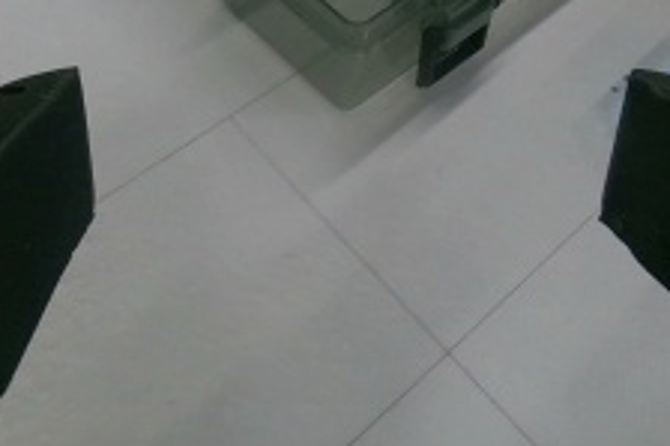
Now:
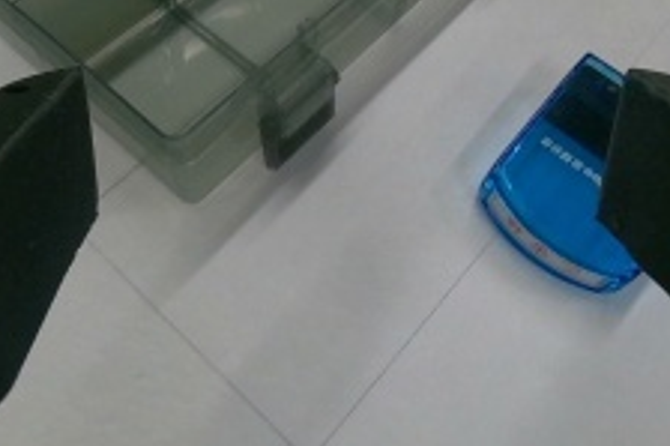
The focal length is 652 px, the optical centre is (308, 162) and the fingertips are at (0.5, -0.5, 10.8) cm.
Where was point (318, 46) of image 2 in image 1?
out of view
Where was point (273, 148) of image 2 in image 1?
[430, 64]
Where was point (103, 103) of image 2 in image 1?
[292, 0]
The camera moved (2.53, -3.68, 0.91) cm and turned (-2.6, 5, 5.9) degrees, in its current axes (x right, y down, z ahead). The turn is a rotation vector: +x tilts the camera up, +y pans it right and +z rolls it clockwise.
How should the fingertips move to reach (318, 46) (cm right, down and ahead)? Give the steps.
In image 1: out of view, so can't triangulate
Estimated depth ≈ 17.8 cm
Right of the camera = (x - centre x) × depth / focal length = (318 - 308) × 17.8 / 652 = 0.3 cm
Down from the camera = (y - centre y) × depth / focal length = (46 - 162) × 17.8 / 652 = -3.2 cm
Offset = (right, down, depth) - fingertips = (0.3, -3.2, 17.8) - (0.5, -0.5, 10.8) = (-0.2, -2.7, 7.0) cm
Would closing now pinch that exact spot? no
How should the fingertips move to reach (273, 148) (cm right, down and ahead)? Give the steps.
In image 1: (430, 64)
Lens distortion: small
Corrected for the turn = (430, 64) rotated by (2.6, -5, -5.9) degrees = (361, 26)
Shift in y = 26 - 148 = -122 px
Pixels from centre = 26 - 162 = -136 px
Depth = (focal length × move down - pixels from centre × move ahead) / shift = (652 × (-3.68) - (-136) × 0.91) / (-122) = (-2399.36 - (-123.76)) / (-122) = -2275.6 / (-122) = 18.7 cm
Right of the camera = (x - centre x) × depth / focal length = (273 - 308) × 18.7 / 652 = -1.0 cm
Down from the camera = (y - centre y) × depth / focal length = (148 - 162) × 18.7 / 652 = -0.4 cm
Offset = (right, down, depth) - fingertips = (-1.0, -0.4, 18.7) - (0.5, -0.5, 10.8) = (-1.5, 0.1, 7.9) cm
Would closing now pinch that exact spot? no
